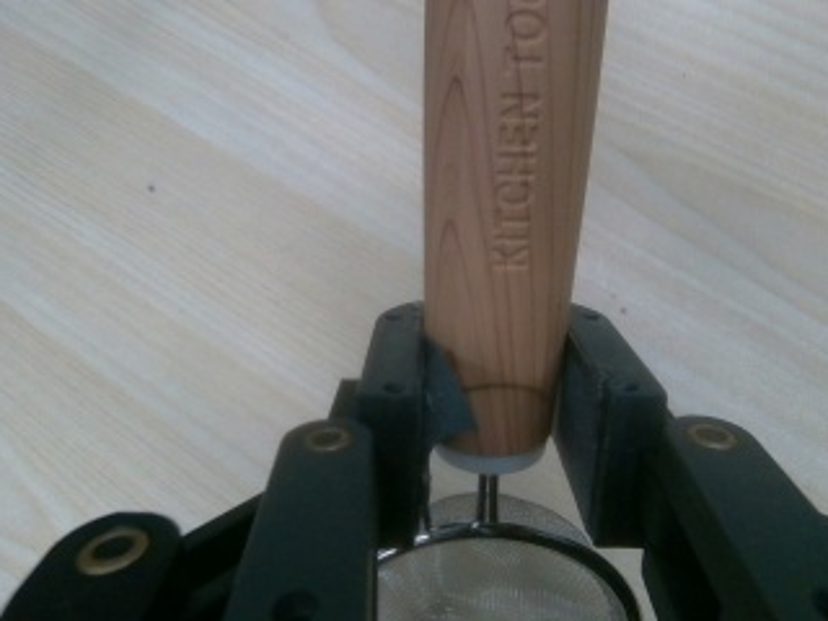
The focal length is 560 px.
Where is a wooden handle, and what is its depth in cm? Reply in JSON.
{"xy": [511, 47], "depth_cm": 7.0}
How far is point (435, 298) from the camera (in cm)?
8.8
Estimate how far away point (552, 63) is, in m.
0.07
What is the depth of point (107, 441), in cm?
17.3
